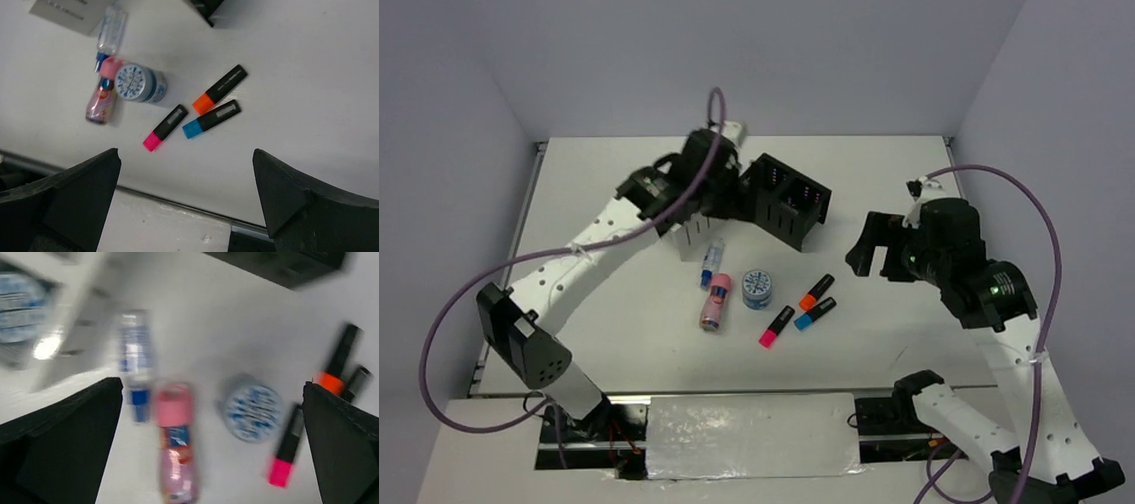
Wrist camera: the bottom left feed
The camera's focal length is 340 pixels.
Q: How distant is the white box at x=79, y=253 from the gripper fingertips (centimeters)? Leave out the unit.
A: 17.4
